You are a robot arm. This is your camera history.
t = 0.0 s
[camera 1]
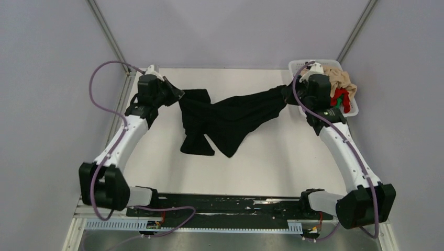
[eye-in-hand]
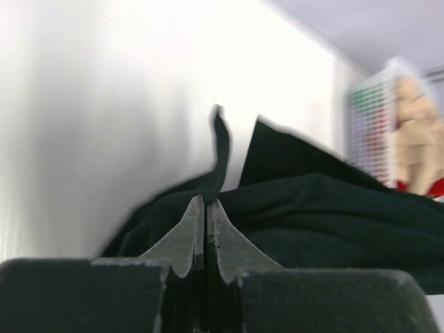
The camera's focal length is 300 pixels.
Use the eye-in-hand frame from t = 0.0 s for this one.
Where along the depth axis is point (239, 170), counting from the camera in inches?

18.4 inches.

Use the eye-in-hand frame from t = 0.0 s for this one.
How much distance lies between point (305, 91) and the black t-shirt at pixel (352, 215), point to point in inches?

12.8 inches.

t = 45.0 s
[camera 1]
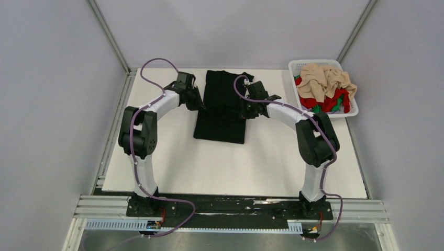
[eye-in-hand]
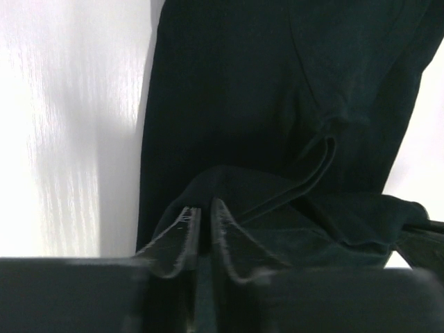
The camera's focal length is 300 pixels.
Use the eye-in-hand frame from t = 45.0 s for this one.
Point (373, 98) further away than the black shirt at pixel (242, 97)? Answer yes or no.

Yes.

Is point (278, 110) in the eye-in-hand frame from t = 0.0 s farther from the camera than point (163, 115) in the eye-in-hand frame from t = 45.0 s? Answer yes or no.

Yes.

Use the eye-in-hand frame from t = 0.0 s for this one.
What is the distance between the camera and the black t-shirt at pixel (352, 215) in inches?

13.9 inches.

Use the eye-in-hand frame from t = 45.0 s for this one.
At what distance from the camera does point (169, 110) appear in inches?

6.8 inches.

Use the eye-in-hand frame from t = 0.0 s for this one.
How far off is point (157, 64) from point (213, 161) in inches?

6.0 inches.

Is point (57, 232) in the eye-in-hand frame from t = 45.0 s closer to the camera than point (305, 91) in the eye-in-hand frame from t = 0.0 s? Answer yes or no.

Yes.

